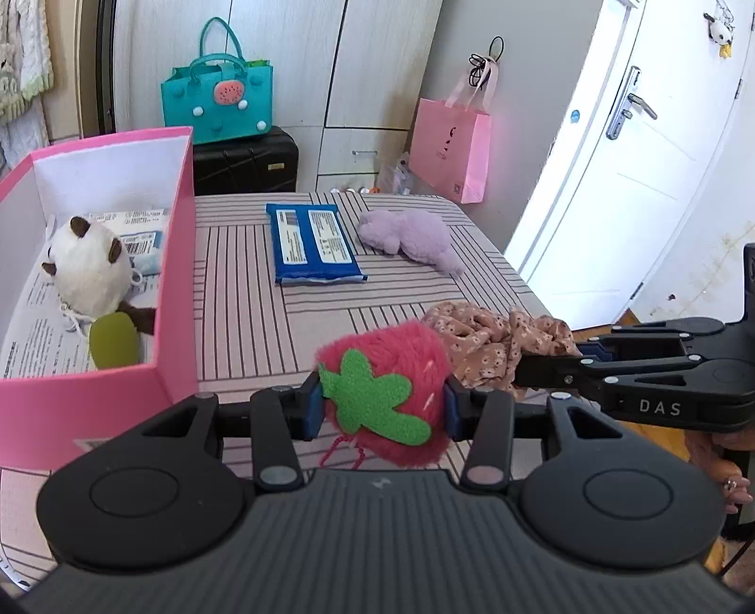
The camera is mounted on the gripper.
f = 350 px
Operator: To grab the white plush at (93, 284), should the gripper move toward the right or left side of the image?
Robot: left
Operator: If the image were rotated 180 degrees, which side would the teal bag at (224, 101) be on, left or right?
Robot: right
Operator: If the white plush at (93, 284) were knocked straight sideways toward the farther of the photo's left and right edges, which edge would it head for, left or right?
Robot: right
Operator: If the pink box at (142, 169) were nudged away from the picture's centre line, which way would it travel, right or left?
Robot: left
